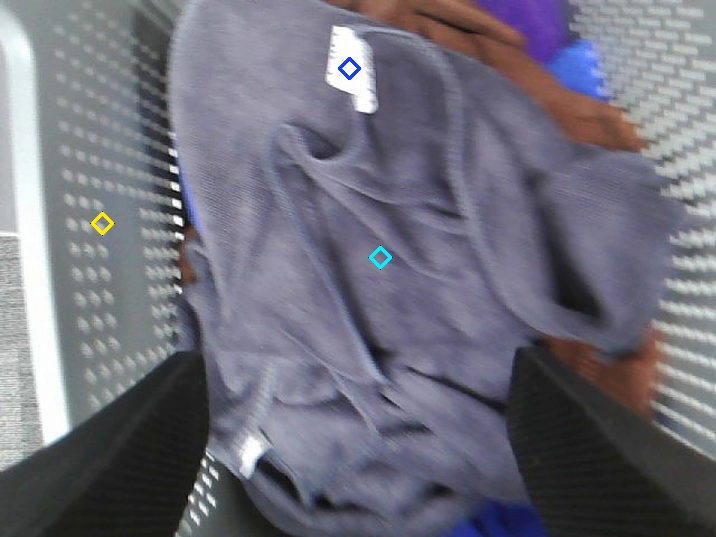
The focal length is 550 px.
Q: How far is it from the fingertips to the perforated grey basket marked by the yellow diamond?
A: approximately 17.9 centimeters
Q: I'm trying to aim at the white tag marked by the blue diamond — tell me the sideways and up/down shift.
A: left 0.0 centimeters; up 5.9 centimeters
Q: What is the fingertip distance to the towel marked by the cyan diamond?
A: approximately 16.4 centimeters
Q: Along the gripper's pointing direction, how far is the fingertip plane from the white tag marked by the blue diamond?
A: approximately 14.7 centimeters
